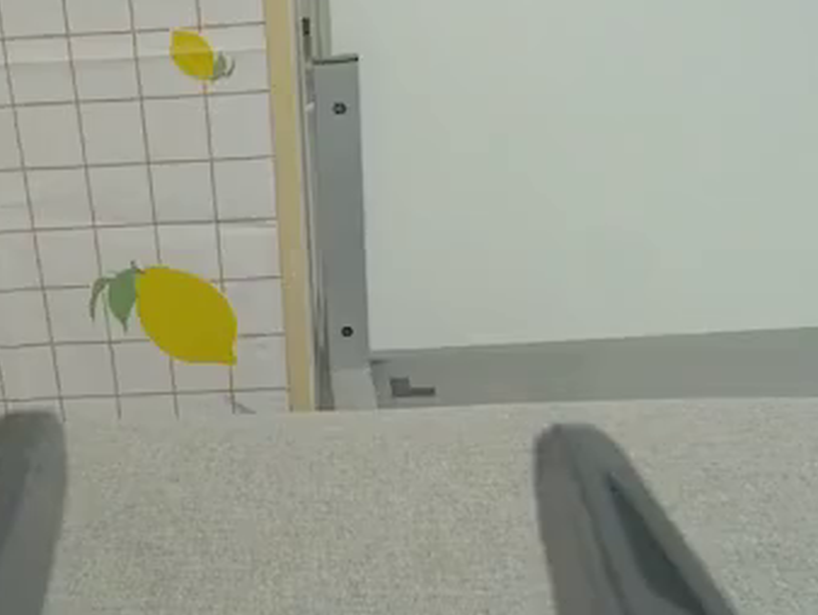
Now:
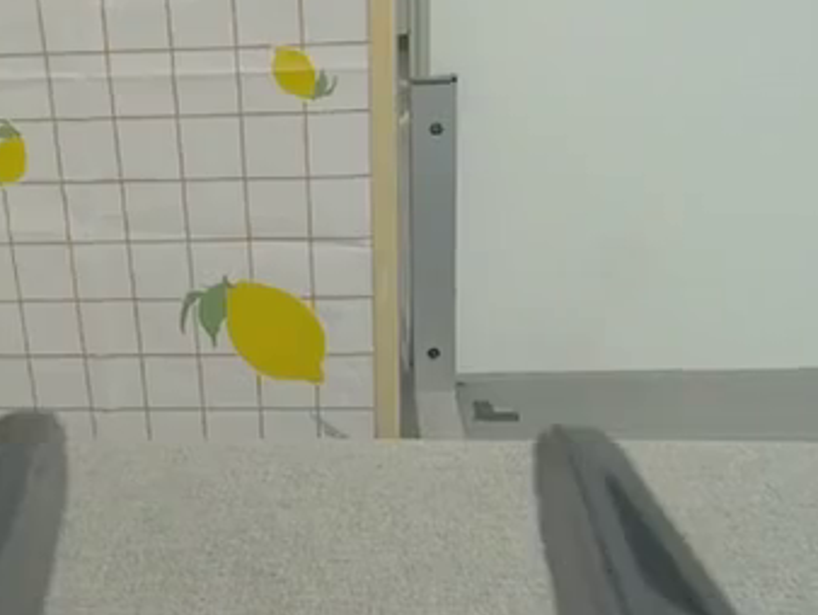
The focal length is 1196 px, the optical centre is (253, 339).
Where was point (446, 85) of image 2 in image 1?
[348, 65]
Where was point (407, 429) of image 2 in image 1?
[320, 406]
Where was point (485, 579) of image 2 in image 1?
[365, 540]
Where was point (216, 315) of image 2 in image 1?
[126, 301]
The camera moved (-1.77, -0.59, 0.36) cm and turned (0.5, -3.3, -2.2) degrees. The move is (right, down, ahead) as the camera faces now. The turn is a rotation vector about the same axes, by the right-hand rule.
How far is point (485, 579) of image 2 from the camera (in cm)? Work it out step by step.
In image 1: (365, 540)
Lens distortion: small
With the camera's turn undone = (365, 540) rotated by (-0.5, 3.3, 2.2) degrees = (427, 558)
Shift in x = 427 − 485 = -58 px
Pixels from centre = 427 − 253 = 174 px
Depth = (focal length × move right − pixels from centre × move ahead) / shift = (1196 × (-1.77) − 174 × 0.36) / (-58) = (-2116.92 − 62.64) / (-58) = -2179.56 / (-58) = 37.6 cm
